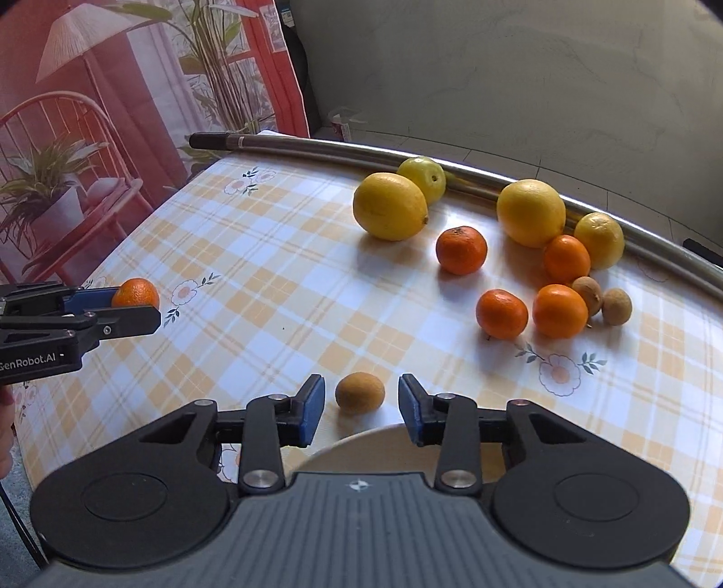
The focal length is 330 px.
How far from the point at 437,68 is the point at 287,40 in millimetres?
653

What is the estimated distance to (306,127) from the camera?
0.90m

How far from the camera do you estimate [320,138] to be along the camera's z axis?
149.4cm

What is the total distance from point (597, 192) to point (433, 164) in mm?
1135

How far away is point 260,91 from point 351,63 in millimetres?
727

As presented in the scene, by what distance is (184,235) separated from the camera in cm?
35.4

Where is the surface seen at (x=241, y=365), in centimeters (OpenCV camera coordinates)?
(-8.6, 4.9, 23.4)

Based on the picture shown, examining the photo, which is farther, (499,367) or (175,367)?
(175,367)

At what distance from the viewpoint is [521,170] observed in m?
1.13

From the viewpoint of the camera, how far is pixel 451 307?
237 mm

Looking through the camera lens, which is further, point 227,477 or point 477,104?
point 477,104

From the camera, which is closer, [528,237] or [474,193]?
[528,237]

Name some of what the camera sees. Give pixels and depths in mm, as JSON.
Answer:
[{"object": "red plant-print curtain", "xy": [112, 113], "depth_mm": 504}, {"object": "bowl", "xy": [361, 445], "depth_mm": 164}]

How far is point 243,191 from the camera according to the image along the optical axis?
388mm

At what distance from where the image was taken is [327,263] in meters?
0.28

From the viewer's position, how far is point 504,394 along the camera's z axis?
19.0cm

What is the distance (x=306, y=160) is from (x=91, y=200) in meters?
0.56

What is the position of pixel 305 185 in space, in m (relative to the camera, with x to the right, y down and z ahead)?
(-0.061, -0.130, 0.370)
